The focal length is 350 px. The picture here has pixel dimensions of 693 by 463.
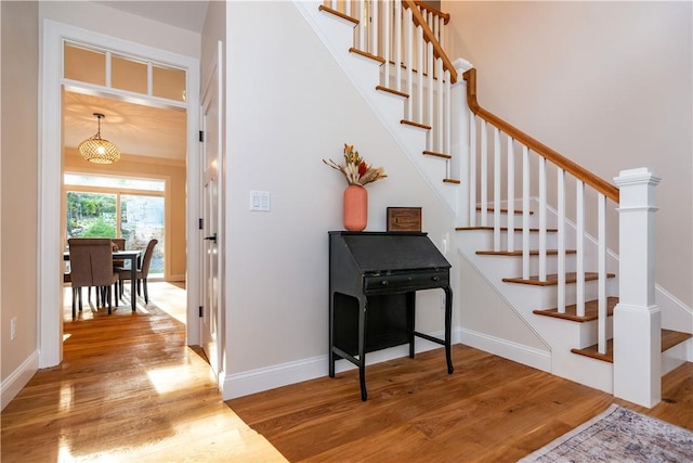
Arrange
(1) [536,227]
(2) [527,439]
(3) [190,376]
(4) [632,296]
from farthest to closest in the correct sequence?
(1) [536,227], (3) [190,376], (4) [632,296], (2) [527,439]

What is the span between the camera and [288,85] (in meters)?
2.13

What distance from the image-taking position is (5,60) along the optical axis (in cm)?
188

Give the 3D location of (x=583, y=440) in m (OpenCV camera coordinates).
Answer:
(1.02, 0.90, 1.49)

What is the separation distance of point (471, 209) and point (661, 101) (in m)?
1.55

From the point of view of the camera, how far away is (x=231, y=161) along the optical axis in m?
1.94

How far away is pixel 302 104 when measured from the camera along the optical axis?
2184 mm

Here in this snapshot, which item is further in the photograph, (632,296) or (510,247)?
(510,247)

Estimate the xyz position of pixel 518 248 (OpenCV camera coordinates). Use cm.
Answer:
(145, 15, 293)

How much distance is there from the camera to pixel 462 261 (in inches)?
113

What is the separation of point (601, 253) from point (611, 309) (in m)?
0.61

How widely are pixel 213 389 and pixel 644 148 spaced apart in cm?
350

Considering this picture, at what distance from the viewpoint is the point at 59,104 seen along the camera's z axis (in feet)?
8.04

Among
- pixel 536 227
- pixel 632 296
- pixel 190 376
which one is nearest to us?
pixel 632 296

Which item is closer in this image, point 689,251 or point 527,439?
point 527,439

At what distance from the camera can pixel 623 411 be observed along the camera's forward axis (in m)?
1.73

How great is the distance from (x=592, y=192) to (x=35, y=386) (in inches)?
166

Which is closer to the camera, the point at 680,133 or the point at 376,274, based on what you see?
the point at 376,274

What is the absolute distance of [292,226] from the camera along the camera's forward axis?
6.97ft

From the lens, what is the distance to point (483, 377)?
85.4 inches

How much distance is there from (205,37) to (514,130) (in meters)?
2.49

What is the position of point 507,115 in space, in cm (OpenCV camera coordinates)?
(171, -123, 369)

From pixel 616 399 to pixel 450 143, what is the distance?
2077mm
